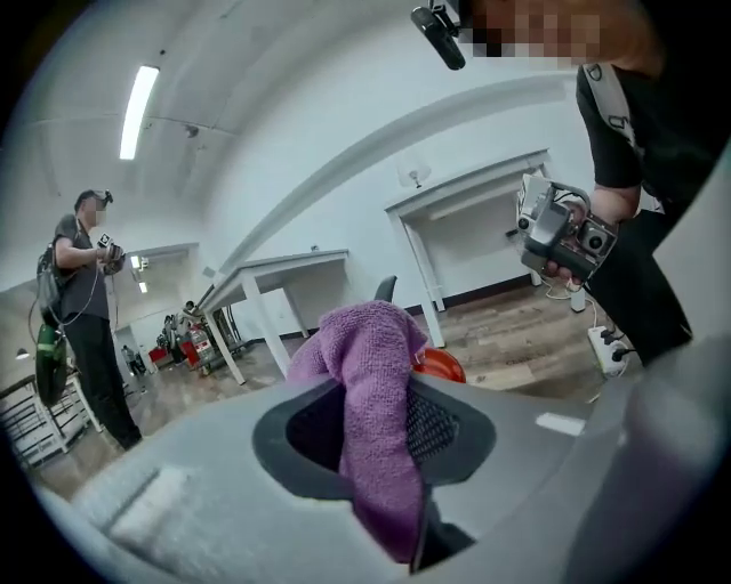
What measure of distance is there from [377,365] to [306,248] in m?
1.81

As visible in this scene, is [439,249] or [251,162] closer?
[439,249]

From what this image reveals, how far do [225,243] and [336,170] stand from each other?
211.6 centimetres

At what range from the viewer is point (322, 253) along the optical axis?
120.6 centimetres

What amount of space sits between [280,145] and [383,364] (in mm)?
2228

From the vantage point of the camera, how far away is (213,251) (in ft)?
7.93

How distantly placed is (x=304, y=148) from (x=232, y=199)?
1.43m

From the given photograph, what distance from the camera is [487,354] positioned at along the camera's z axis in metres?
0.63

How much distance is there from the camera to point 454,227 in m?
1.14

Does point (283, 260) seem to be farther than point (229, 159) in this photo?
No

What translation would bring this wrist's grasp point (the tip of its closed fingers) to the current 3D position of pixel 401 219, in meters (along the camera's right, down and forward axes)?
(0.144, -0.370, 0.655)

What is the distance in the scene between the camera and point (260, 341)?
2.62 m

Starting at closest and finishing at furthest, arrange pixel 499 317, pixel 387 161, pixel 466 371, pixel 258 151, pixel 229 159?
pixel 466 371 < pixel 499 317 < pixel 387 161 < pixel 258 151 < pixel 229 159

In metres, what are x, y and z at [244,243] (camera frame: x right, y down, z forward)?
(-1.681, -0.603, 2.028)

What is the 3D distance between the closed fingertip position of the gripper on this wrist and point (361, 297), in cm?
147.5

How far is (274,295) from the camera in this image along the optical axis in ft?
6.95

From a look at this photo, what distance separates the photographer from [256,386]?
108.8cm

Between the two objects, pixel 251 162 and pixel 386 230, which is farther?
pixel 251 162

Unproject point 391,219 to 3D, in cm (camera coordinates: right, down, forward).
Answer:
(10.5, -31.8, 77.2)

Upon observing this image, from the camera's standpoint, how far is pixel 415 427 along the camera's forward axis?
72 millimetres

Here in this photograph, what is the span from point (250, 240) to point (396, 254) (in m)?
1.94

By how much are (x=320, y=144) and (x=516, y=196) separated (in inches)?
63.58

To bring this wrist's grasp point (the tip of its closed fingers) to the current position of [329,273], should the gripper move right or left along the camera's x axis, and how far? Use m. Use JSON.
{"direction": "left", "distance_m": 0.389}

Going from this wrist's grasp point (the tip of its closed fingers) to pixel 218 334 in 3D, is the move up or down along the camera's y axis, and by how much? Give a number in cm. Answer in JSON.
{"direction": "down", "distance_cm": 33.6}

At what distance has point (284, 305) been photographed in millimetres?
2070

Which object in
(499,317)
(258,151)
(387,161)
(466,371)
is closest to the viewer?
(466,371)

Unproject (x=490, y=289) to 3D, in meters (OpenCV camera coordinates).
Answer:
(0.907, 0.011, 1.136)
